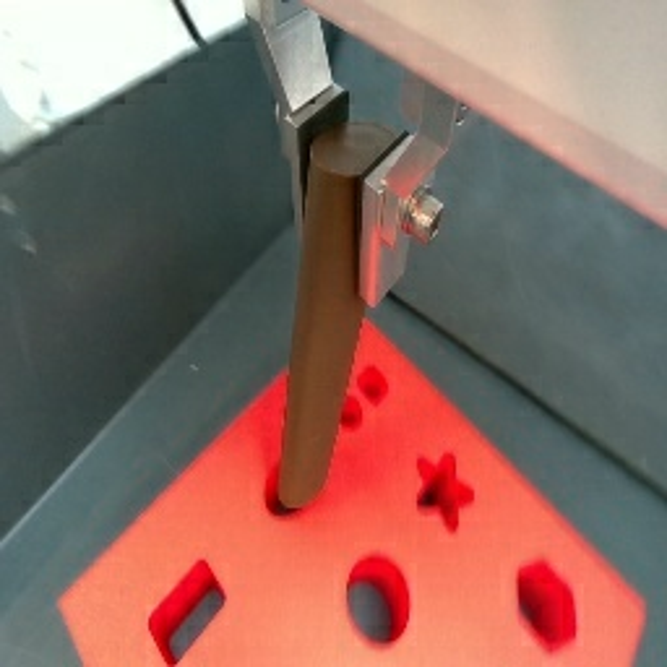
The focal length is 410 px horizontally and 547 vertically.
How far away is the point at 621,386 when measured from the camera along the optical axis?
0.318 m

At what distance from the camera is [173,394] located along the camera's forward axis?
325mm

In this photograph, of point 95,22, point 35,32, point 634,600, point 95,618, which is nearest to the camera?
point 95,618

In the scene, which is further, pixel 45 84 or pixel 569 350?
pixel 569 350

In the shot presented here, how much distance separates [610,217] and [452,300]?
129mm

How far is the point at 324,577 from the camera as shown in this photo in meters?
0.224

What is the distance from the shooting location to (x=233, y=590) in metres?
0.217

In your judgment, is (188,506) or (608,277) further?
(608,277)

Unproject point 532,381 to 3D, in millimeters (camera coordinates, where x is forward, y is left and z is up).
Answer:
(344, -176, -31)

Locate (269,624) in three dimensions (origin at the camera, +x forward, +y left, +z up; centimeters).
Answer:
(21.1, 2.9, -11.4)

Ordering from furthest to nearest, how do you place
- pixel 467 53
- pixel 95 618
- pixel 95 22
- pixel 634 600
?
pixel 95 22, pixel 634 600, pixel 95 618, pixel 467 53

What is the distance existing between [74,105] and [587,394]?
0.431 metres

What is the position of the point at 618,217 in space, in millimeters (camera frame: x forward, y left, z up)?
(314, -228, 68)

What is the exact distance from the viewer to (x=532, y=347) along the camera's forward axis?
342 mm

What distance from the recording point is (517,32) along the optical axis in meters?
0.064

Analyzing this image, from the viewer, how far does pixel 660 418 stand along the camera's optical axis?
30.9 centimetres

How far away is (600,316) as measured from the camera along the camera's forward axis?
32.1 cm

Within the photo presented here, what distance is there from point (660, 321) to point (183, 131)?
376 millimetres

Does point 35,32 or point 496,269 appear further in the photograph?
point 496,269

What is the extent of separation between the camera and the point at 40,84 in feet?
0.867

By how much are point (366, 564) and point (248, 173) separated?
0.857 feet

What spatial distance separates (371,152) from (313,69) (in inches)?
1.04

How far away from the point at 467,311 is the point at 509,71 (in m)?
0.310
